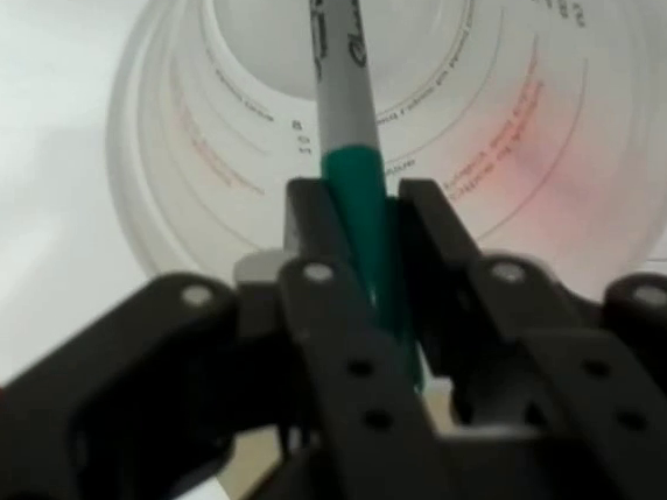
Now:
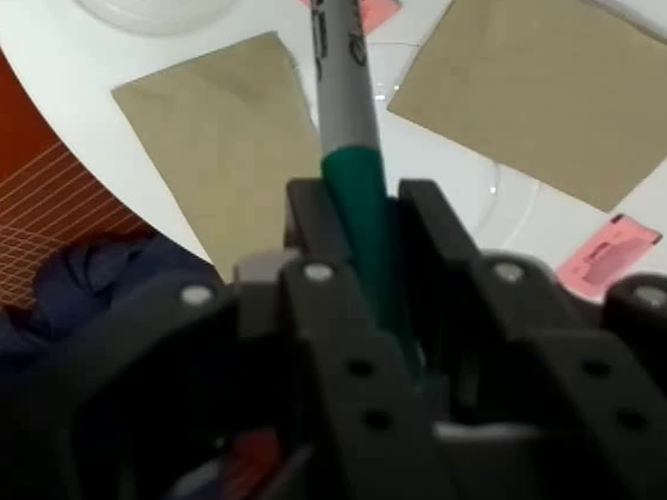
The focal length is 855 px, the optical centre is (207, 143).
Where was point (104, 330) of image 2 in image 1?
on the gripper
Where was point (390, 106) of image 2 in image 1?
hidden
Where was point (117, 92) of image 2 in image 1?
hidden
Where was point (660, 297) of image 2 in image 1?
on the gripper
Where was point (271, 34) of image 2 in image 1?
hidden
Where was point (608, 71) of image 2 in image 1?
out of view
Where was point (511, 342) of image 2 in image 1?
on the gripper
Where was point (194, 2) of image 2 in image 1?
hidden
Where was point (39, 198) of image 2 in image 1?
out of view
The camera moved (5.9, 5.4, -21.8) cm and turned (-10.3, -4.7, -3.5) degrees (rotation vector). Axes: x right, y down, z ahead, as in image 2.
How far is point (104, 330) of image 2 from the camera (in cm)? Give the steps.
In image 1: it moves with the camera, so can't triangulate
Depth by eye ≈ 11.2 cm
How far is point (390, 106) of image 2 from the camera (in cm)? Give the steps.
In image 1: hidden, so can't triangulate
Depth by eye ≈ 50.0 cm
